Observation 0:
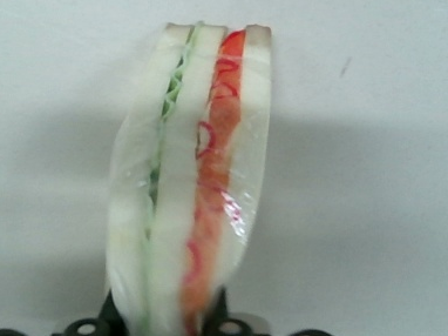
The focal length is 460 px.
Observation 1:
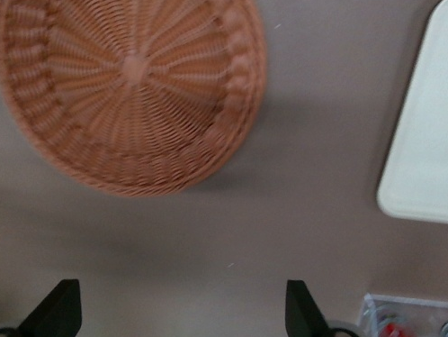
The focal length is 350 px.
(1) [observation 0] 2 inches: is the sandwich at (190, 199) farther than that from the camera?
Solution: Yes
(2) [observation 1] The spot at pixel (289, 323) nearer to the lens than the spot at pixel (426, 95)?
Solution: Yes
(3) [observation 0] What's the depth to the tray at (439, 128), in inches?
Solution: About 8.6 inches.
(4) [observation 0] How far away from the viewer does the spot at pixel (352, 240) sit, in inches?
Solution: 8.9 inches from the camera.
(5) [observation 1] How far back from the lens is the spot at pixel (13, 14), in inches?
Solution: The camera is 14.3 inches from the spot at pixel (13, 14).
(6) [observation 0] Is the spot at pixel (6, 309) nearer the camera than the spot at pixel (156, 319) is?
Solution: No
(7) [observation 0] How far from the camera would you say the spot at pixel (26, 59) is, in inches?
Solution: About 7.4 inches from the camera.
